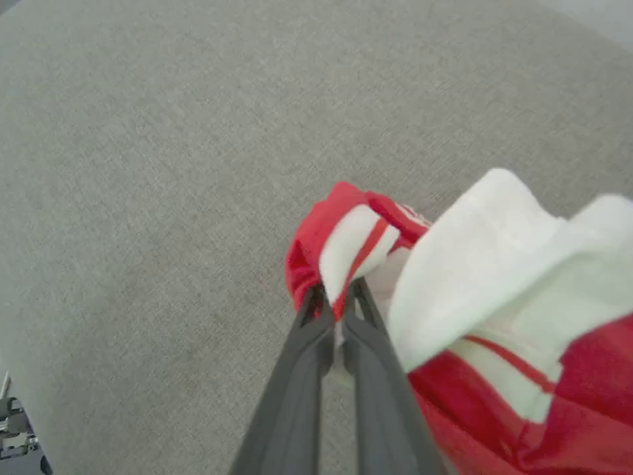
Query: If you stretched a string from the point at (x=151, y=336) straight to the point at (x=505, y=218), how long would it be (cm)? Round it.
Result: About 18 centimeters
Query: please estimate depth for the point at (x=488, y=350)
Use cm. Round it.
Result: About 13 centimeters
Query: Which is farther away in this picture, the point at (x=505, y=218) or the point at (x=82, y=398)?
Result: The point at (x=82, y=398)
